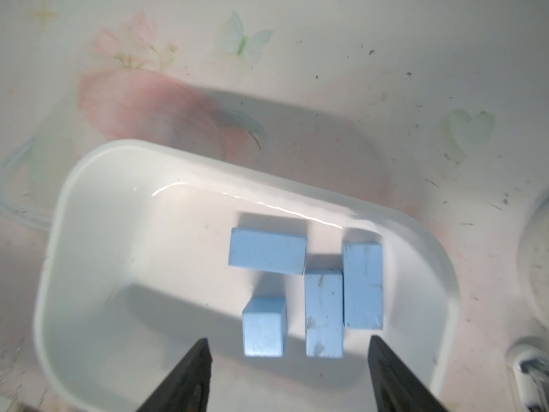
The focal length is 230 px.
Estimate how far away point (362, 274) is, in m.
0.175
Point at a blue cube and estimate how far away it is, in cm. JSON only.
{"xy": [265, 312], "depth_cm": 16.8}
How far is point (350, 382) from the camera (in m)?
0.193
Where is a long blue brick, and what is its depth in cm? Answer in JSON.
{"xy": [361, 254], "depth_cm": 17.4}
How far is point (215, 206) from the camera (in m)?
0.200
